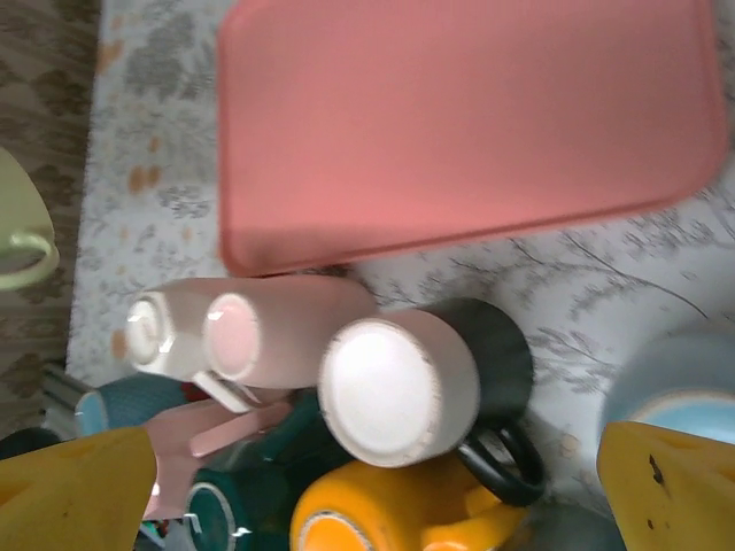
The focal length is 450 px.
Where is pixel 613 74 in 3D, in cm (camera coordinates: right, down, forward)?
(13.3, -11.0, 24.3)

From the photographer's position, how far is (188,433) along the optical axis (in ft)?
1.044

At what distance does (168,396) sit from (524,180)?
334 millimetres

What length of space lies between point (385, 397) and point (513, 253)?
12.8 cm

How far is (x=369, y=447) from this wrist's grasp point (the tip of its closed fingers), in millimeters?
122

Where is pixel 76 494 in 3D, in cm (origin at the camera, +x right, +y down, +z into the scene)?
(-4.7, 3.5, 7.0)

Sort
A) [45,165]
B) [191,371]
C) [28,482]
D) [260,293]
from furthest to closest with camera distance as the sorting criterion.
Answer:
[45,165], [191,371], [260,293], [28,482]

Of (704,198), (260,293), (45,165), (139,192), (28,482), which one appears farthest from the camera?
(45,165)

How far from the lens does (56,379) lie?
650 mm

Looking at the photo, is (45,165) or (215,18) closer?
(215,18)

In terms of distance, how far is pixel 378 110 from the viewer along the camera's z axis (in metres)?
0.335

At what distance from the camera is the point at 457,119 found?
0.297m

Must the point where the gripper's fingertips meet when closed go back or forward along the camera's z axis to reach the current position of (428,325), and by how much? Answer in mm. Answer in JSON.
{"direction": "forward", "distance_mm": 116}

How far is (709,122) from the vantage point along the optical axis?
0.217 m

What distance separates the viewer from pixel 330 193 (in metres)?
0.358

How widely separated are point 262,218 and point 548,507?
0.309 metres

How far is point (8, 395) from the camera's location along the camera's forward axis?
0.642 metres

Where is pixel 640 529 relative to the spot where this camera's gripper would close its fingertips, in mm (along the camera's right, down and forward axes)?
(48, 11, -12)

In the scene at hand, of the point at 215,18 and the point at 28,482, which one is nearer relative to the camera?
the point at 28,482

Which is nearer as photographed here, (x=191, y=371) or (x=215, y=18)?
(x=191, y=371)

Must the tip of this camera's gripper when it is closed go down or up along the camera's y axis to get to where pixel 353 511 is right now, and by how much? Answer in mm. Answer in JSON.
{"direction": "down", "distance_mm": 79}

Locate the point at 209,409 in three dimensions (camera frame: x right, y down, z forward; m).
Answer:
(-0.124, 0.103, 0.342)

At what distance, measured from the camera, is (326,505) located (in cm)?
22.4

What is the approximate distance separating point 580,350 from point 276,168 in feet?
0.931

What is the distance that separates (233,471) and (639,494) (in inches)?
9.14

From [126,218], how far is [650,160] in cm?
55.4

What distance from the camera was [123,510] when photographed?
0.083 m
